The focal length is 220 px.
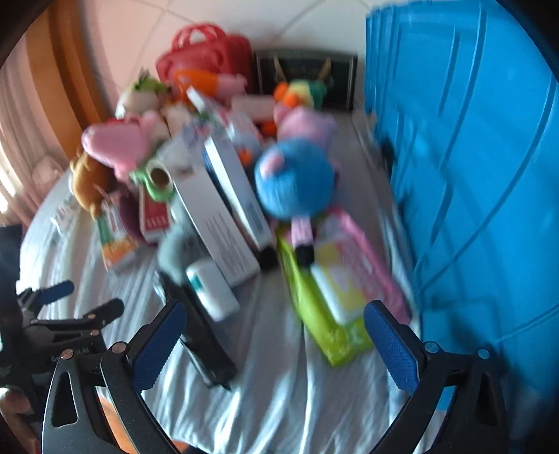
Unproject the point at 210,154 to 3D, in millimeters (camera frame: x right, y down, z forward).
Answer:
(-72, -92, 220)

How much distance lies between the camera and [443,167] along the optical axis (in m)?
0.111

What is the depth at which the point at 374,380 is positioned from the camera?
165 millimetres

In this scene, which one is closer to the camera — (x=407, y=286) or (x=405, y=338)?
(x=405, y=338)

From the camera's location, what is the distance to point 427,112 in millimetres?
120

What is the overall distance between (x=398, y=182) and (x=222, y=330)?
246mm

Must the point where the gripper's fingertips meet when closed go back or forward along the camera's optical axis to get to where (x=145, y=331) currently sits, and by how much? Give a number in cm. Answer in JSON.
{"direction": "back", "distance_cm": 5.4}

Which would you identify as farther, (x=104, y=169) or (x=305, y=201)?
(x=104, y=169)

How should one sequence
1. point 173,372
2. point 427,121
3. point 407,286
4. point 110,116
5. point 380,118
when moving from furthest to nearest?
point 110,116
point 380,118
point 407,286
point 173,372
point 427,121

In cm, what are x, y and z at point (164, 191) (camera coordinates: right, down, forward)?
(-14.8, -6.1, 25.4)

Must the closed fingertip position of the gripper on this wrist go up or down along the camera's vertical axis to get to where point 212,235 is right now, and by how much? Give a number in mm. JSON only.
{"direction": "up", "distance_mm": 39}

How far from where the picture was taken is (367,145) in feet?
1.237

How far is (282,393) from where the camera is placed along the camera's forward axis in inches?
6.57

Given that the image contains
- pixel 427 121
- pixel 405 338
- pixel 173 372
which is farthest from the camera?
pixel 173 372

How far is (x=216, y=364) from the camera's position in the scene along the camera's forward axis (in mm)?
167

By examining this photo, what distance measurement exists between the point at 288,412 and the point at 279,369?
48mm

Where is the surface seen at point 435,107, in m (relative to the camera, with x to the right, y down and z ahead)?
(0.121, -0.099, 0.106)

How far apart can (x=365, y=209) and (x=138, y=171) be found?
0.330 meters

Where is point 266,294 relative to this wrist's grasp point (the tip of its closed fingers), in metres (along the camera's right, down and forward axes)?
(-0.011, 0.026, 0.101)

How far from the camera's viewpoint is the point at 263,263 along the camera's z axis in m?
0.244

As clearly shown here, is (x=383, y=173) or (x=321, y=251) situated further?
(x=383, y=173)

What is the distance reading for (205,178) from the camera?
0.760 ft

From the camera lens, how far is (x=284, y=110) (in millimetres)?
275

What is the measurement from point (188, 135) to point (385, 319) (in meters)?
0.289

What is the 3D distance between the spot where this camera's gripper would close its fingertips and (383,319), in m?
0.065

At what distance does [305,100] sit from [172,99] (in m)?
0.288

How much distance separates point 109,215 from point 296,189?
33.4 centimetres
